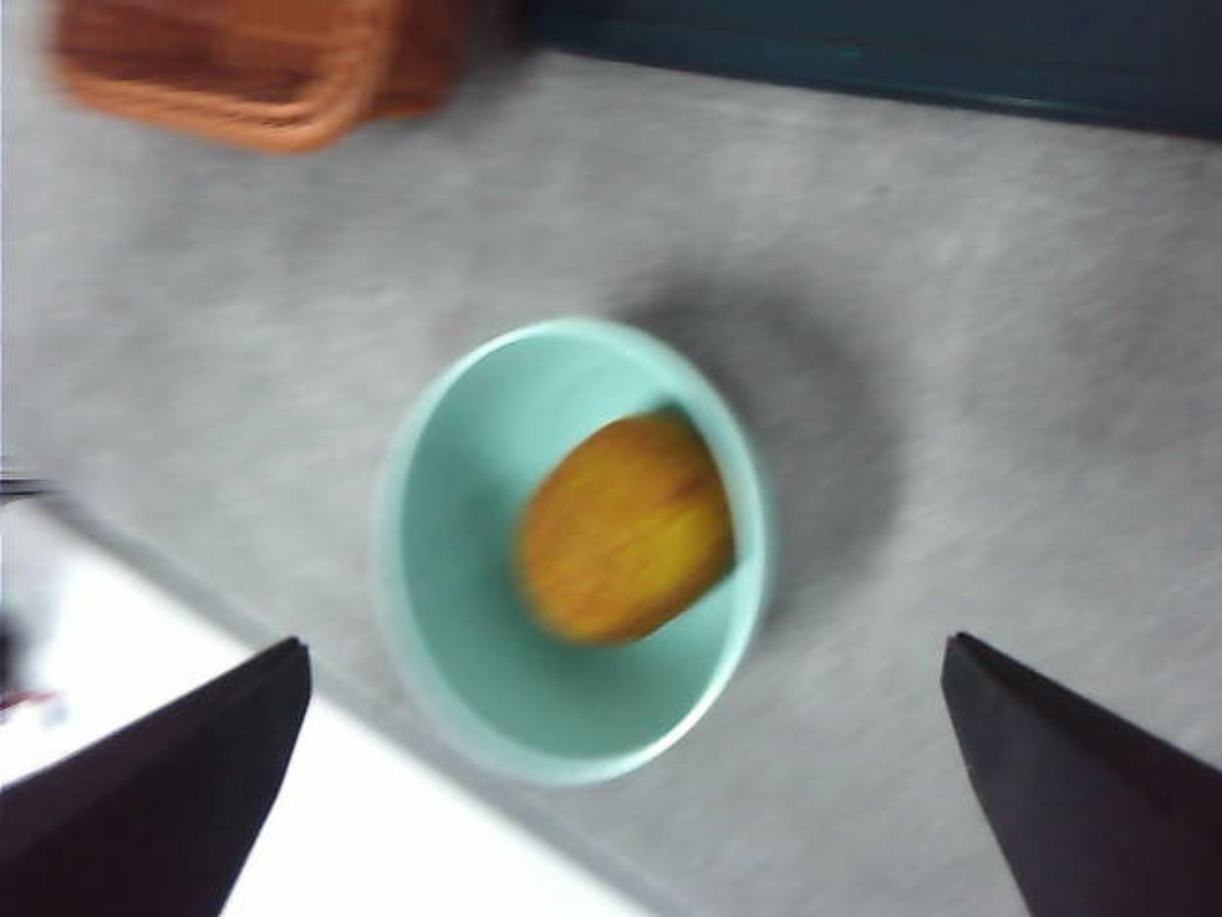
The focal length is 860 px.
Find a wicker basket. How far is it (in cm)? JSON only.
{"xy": [264, 75], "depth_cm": 34.4}
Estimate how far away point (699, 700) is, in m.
0.214
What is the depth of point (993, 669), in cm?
10.8
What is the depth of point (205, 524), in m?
0.388
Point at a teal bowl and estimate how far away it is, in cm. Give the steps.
Pixel: (548, 711)
Endpoints: (450, 369), (689, 728)
Apparent span = sqrt((689 - 450)^2 + (728 - 369)^2) = 431 px
Real span: about 11.9 cm
Depth = focal length * real span / apparent span = 860 * 11.9 / 431 = 23.7 cm
